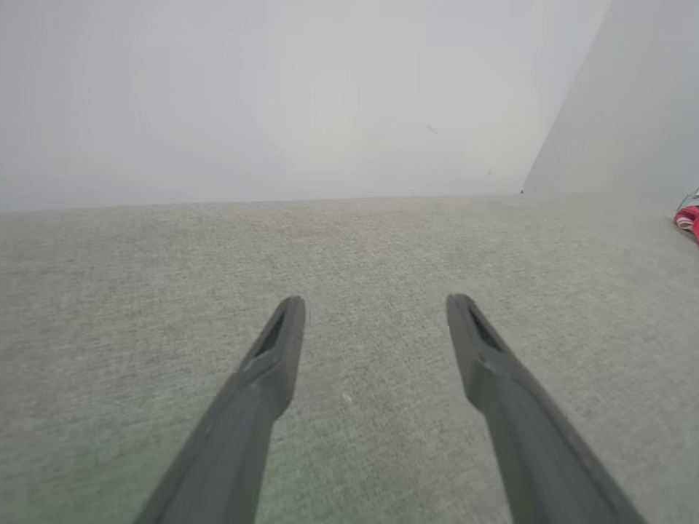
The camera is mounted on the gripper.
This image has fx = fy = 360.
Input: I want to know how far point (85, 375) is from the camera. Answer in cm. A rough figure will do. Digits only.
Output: 13
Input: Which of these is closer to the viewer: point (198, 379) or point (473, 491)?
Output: point (473, 491)
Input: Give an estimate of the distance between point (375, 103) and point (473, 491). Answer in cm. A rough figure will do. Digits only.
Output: 40
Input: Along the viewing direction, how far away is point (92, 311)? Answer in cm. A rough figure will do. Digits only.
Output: 15
